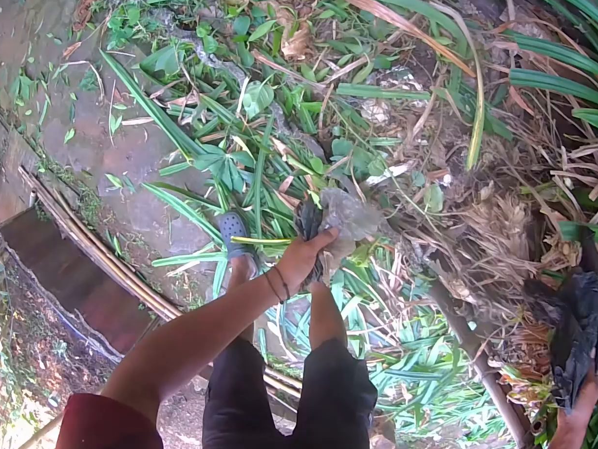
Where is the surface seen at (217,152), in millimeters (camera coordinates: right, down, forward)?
(-285, -251, 990)

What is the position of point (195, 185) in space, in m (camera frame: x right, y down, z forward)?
(-0.388, -0.150, 1.070)

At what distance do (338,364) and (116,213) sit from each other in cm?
111.3

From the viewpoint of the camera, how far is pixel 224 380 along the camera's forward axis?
633mm

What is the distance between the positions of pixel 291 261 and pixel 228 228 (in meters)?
0.66

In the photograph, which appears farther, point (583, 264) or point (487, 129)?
point (487, 129)

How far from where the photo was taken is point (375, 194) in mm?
898

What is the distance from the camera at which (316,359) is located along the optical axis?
0.70 m

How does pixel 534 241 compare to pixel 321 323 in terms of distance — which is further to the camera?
pixel 321 323

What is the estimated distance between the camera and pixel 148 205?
1.11 metres

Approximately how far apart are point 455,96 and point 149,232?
122.7 centimetres

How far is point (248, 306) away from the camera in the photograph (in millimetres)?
397

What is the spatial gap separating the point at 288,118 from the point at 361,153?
233 millimetres

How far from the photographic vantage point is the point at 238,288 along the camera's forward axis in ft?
1.33

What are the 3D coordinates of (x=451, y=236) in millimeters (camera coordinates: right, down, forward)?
(479, 33, 859)

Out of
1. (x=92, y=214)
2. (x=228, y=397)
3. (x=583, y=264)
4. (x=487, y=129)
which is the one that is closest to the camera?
(x=583, y=264)

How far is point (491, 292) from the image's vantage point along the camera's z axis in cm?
73.8

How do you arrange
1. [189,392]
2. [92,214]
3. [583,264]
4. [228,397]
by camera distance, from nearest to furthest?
[583,264]
[228,397]
[92,214]
[189,392]

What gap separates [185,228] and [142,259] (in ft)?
0.98

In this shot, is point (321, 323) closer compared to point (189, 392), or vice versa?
point (321, 323)

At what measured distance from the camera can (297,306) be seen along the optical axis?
4.057 ft

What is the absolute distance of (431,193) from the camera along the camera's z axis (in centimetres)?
83.9

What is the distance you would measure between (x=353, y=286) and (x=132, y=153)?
1.05m
